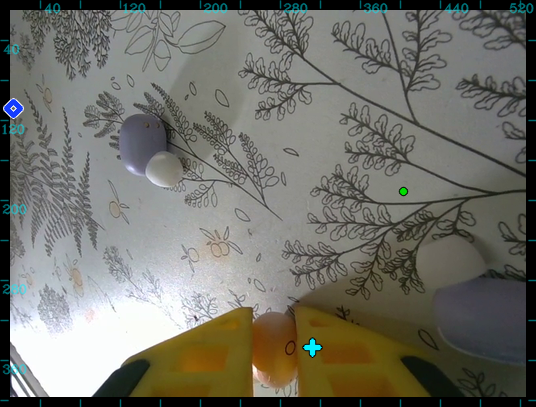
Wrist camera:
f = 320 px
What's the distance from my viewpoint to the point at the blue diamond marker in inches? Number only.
7.4
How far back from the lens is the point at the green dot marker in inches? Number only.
2.9
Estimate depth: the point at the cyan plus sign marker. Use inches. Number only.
2.7
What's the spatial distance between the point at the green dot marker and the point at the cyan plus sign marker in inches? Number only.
1.6
